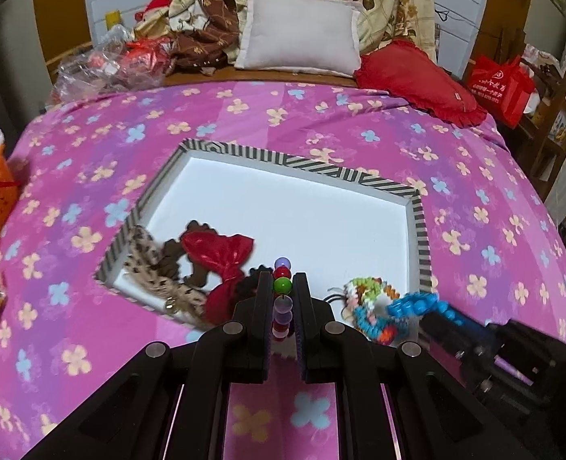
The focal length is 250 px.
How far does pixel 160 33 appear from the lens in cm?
58.0

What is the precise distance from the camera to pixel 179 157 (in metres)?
0.311

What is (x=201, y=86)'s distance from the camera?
0.499 meters

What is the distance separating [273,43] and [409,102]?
1.447 feet

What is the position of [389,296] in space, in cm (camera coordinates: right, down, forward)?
(11.3, 7.1, 24.3)

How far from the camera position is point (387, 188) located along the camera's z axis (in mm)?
303

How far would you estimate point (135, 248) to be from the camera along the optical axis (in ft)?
0.662

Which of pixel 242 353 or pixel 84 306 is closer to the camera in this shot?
pixel 242 353

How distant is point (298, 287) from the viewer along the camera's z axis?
0.108m

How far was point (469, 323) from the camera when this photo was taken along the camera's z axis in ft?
0.405

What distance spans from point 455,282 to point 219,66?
0.813 meters

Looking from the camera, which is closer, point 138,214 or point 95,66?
point 138,214

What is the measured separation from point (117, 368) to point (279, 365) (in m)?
0.163

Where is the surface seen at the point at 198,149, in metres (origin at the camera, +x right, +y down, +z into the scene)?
(-0.120, -0.114, 0.327)

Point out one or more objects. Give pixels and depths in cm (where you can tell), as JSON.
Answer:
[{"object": "shallow white tray", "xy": [304, 208], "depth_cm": 30.2}, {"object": "leopard-print hair tie", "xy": [150, 265]}, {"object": "red bow", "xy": [223, 256], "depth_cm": 23.1}, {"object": "green-and-orange bead bracelet", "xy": [369, 293]}, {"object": "multicoloured bead bracelet", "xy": [283, 281]}, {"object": "bed", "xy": [324, 131], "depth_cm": 40.4}]

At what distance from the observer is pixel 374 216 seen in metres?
0.304

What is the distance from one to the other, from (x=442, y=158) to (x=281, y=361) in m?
0.457

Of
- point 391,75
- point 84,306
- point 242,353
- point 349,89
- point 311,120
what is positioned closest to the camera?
point 242,353
